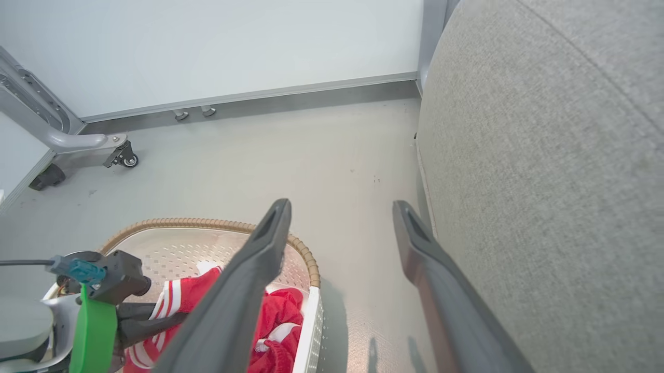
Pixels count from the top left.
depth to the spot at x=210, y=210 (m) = 0.52
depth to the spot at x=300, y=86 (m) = 0.62
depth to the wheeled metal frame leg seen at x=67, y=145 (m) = 0.60
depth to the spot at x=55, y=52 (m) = 0.55
